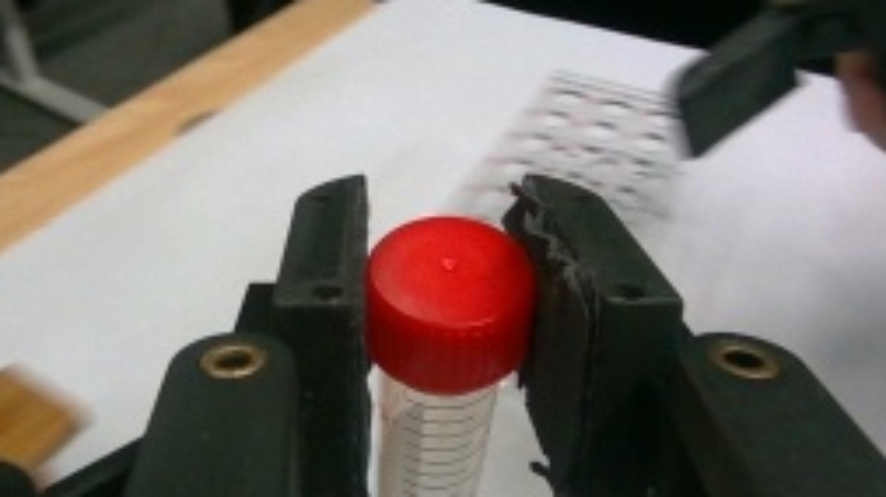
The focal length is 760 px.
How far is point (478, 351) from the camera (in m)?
0.085
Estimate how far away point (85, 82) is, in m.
1.860
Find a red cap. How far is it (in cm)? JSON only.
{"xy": [450, 278], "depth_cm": 8.9}
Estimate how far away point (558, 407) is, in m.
0.082
